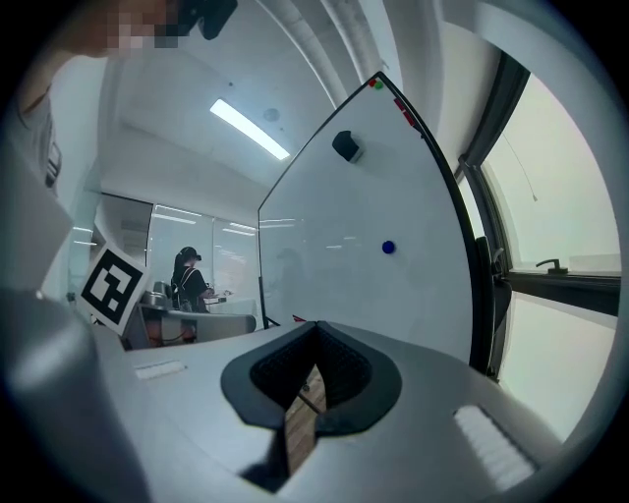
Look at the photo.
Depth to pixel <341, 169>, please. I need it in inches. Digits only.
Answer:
17.4
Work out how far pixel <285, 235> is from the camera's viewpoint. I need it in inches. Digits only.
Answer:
29.9
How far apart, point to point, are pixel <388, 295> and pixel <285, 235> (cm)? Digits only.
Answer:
57.5
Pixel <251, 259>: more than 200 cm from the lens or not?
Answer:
Yes.
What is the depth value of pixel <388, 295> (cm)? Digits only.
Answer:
32.4
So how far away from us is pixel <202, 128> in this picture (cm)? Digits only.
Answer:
158.6
